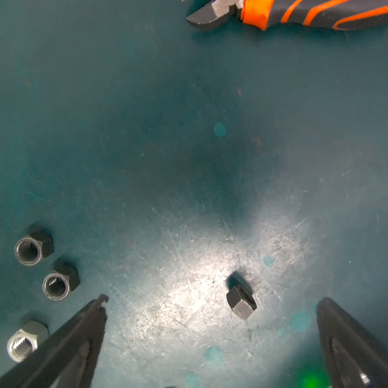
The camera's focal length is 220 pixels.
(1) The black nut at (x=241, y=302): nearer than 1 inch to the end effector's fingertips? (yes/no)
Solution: No.
